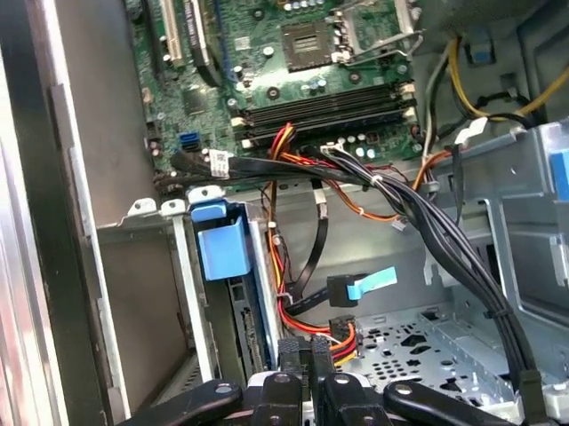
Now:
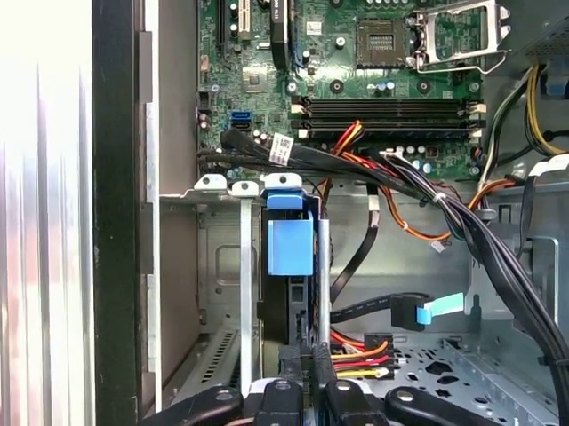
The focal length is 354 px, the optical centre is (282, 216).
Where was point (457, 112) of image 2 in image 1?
[390, 95]
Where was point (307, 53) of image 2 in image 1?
[238, 68]
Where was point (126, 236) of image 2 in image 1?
[70, 269]
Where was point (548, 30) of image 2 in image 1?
[448, 6]
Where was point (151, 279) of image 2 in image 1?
[101, 302]
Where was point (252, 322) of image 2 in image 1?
[202, 326]
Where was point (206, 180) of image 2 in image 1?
[137, 206]
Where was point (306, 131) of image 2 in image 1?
[248, 141]
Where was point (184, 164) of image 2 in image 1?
[142, 192]
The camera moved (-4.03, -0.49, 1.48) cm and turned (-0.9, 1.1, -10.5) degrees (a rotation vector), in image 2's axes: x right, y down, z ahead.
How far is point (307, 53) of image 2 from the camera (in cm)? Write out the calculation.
Same point in image 1: (238, 68)
Lens distortion: small
Corrected for the turn = (238, 68) rotated by (0.9, -1.1, 10.5) degrees = (259, 55)
Parallax in x = 259 - 307 = -48 px
Pixels from centre = 259 - 282 = -23 px
Depth = (focal length · move right - pixels from centre · move ahead) / parallax = (354 · (-4.03) - (-23) · 1.48) / (-48) = (-1426.62 - (-34.04)) / (-48) = -1392.58 / (-48) = 29.0 cm
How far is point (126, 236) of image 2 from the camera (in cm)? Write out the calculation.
Same point in image 1: (70, 269)
Lens distortion: small
Corrected for the turn = (70, 269) rotated by (0.9, -1.1, 10.5) degrees = (55, 223)
Parallax in x = 55 - 126 = -71 px
Pixels from centre = 55 - 282 = -227 px
Depth = (focal length · move right - pixels from centre · move ahead) / parallax = (354 · (-4.03) - (-227) · 1.48) / (-71) = (-1426.62 - (-335.96)) / (-71) = -1090.66 / (-71) = 15.4 cm
